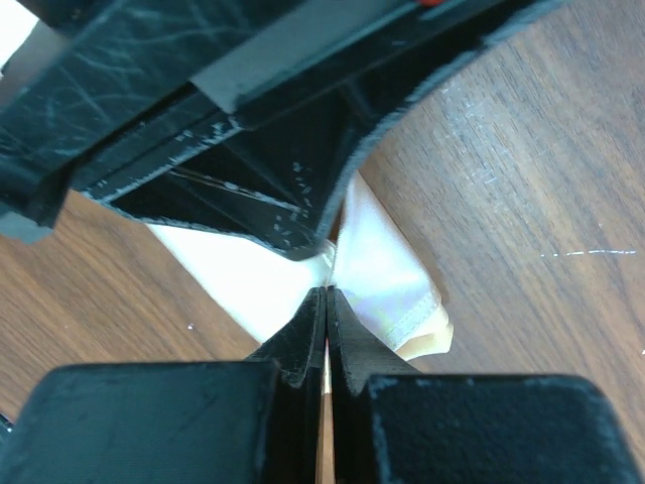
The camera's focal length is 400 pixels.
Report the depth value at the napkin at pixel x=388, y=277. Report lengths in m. 0.161 m.
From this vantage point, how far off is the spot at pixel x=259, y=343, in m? 0.204 m.
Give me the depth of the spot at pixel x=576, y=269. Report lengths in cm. 17.0 cm.
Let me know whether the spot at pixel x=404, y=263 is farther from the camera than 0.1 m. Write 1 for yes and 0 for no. 1
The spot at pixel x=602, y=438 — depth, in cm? 3.0 cm.
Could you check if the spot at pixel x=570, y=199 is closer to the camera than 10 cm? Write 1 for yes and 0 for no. 0
